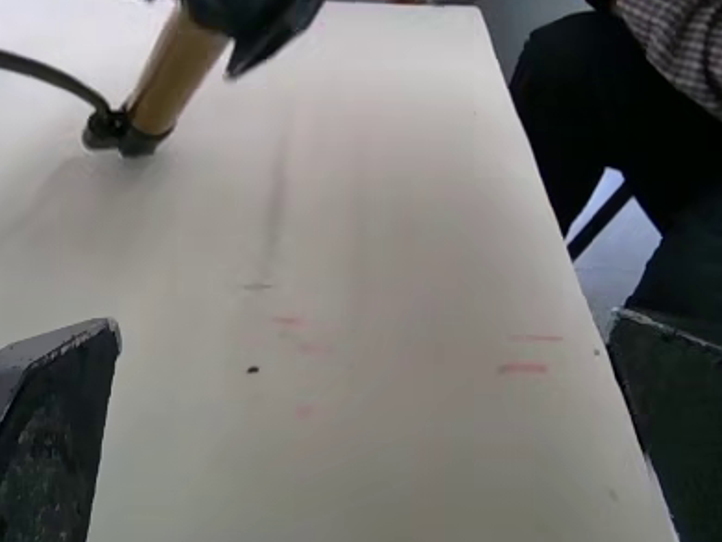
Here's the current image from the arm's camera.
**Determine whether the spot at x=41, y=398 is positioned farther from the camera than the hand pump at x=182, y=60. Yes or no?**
No

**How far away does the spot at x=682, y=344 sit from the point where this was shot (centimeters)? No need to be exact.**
It's about 9 centimeters away.

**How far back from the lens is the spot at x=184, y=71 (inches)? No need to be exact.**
Maybe 13 inches.

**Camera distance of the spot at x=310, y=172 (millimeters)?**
Its depth is about 419 millimeters.

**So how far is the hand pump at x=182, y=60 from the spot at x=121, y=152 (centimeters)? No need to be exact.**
Best guess: 10 centimeters.

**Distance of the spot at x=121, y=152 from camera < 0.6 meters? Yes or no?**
Yes

